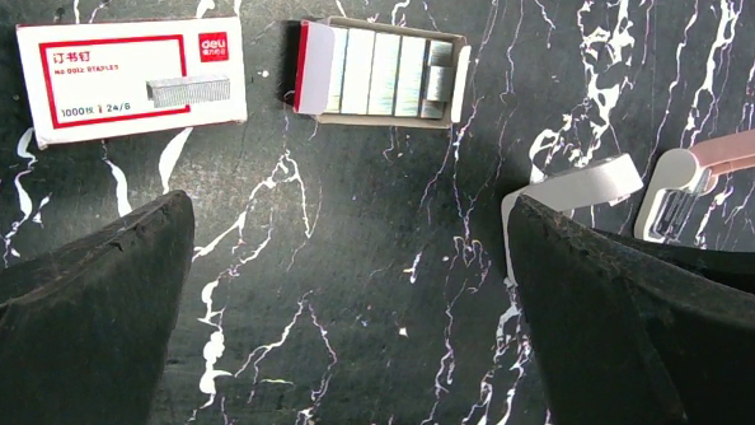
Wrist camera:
How far ahead, along the approach direction, is the small red-and-white box at (x=126, y=78) from the gripper fingers in centimetres?
Answer:
4.8 cm.
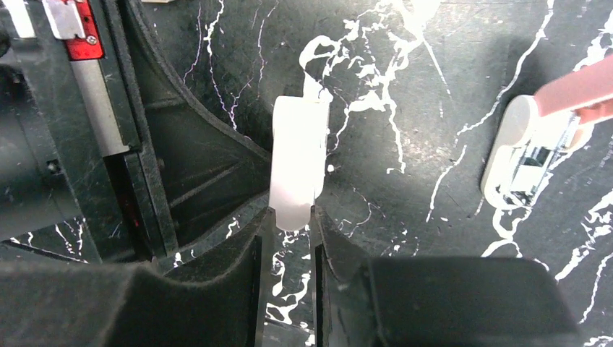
How far ahead, along the approach direction, is the stapler at (x=550, y=118) from the gripper fingers in centimetres?
Answer:
2.4 cm.
